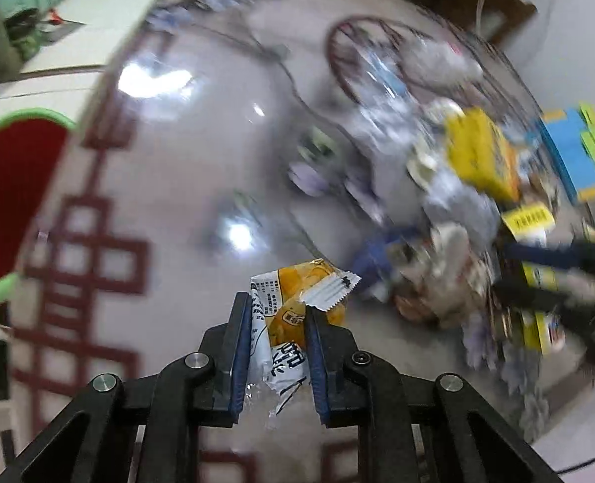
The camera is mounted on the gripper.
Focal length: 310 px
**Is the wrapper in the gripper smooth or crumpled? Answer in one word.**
Crumpled

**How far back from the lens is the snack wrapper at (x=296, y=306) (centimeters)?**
Roughly 11.3 cm

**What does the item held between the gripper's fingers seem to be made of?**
It seems to be made of thin, flexible plastic packaging.

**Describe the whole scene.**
A black two-fingered gripper holds a crumpled yellow and white wrapper above a shiny table with a dark red lattice pattern along its edge. More crumpled wrappers and other litter are piled on the right side of the table, including some bright yellow items. On the left, part of a round red object with a pale green rim can be seen.

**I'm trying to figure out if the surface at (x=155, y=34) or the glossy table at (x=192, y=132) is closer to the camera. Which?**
The glossy table at (x=192, y=132)

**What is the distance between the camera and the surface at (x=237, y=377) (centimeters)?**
Roughly 7.8 cm

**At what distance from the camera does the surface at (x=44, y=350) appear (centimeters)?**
Roughly 13.2 cm

